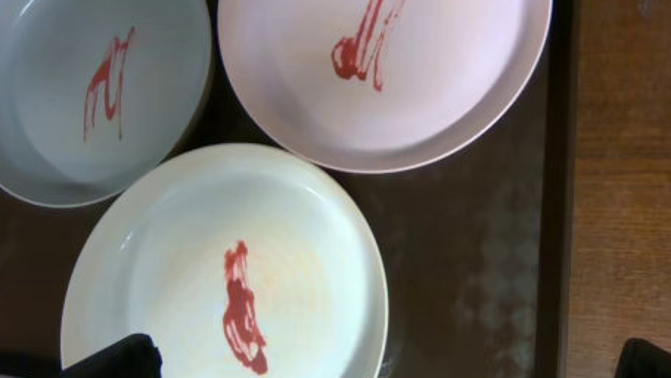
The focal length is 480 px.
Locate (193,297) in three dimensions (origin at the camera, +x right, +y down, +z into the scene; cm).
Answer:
(-8.2, 6.4, 29.1)

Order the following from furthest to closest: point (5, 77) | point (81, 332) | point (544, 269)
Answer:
1. point (5, 77)
2. point (81, 332)
3. point (544, 269)

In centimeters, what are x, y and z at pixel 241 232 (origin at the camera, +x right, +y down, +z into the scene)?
(-5.4, 2.5, 28.8)

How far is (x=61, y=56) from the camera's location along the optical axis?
1.165 ft

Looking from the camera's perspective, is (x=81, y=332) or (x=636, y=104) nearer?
(x=636, y=104)

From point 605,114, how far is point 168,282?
0.27m

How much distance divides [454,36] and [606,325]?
0.17 meters

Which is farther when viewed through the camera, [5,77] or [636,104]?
[5,77]

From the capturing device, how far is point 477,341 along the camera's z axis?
9.66 inches

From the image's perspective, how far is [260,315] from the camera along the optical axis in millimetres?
277

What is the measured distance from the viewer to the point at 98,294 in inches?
11.76

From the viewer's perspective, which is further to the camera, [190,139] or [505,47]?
[190,139]

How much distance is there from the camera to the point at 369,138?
278 millimetres

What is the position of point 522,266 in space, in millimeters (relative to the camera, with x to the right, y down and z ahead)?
(99, 41, 244)

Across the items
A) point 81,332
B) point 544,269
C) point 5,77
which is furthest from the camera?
point 5,77

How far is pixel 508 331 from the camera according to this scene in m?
0.24

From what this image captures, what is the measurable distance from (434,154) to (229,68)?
0.426 ft

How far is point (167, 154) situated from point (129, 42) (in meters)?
0.10

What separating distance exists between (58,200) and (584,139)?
322 mm

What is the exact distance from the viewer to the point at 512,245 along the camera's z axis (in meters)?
0.25

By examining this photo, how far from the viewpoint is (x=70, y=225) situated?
1.088ft

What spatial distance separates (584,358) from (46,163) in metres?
0.36

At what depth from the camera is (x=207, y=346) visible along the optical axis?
28.3 centimetres
